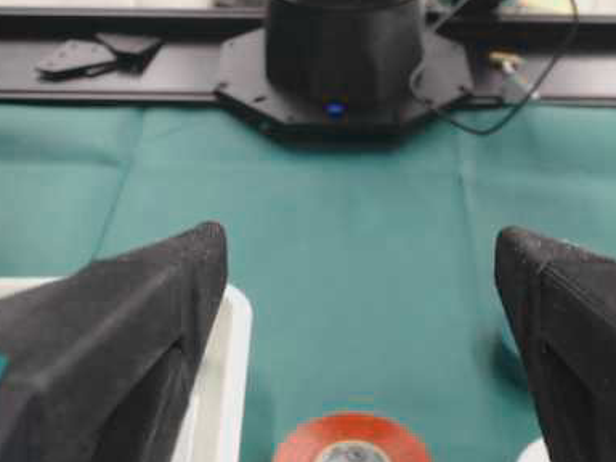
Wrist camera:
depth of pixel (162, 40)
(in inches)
36.9 in
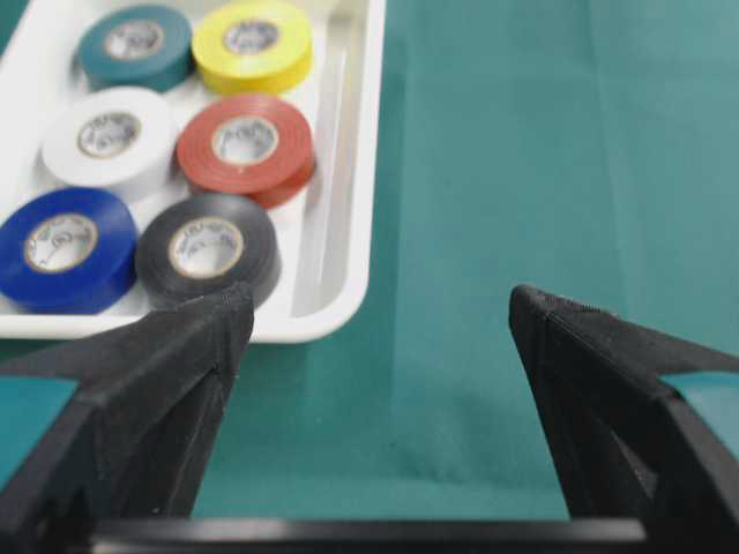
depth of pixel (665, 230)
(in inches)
15.0 in
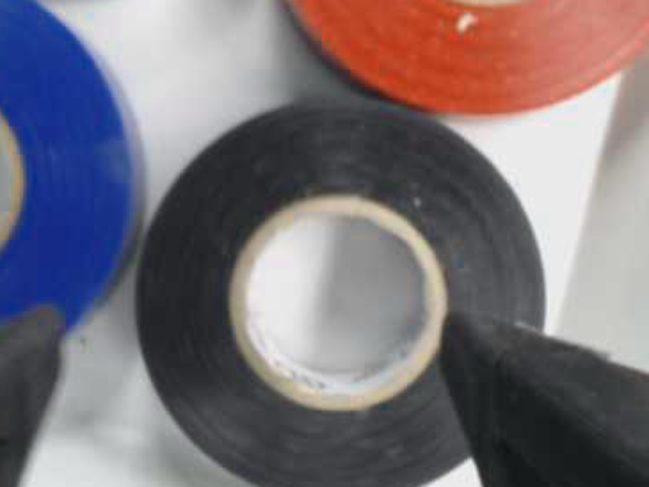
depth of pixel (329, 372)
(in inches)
8.4 in
